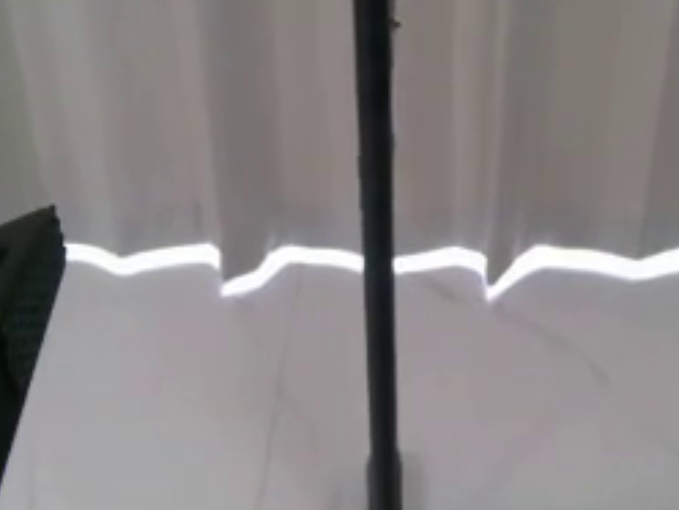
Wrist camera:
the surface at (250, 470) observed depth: 1.091 m.
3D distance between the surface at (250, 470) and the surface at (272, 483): 0.036 m.
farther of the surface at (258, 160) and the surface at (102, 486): The surface at (258, 160).
